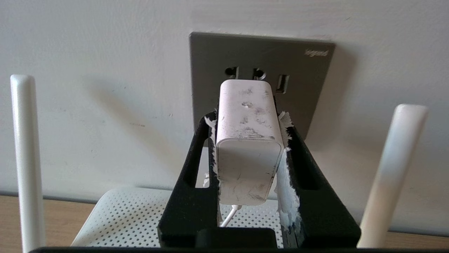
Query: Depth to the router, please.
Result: Roughly 21.6 cm
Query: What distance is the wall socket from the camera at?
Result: Roughly 15.9 cm
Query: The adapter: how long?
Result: Roughly 6.7 cm
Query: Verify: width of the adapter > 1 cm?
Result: Yes
